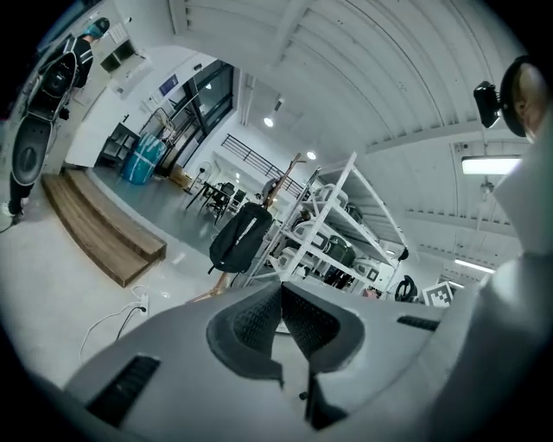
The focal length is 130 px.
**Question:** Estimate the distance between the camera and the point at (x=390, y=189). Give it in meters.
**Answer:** 2.06 m.

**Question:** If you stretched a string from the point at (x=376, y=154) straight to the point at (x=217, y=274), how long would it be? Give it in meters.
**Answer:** 2.78 m.

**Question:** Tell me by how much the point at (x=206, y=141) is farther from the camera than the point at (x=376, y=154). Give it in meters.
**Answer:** 3.21 m.

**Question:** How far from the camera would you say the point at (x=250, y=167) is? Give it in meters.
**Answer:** 6.42 m.

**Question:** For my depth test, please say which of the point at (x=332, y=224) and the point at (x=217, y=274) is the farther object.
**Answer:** The point at (x=332, y=224).

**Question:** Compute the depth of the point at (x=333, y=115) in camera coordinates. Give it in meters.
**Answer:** 1.54 m.

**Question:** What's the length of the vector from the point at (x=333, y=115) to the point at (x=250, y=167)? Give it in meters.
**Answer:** 5.48 m.

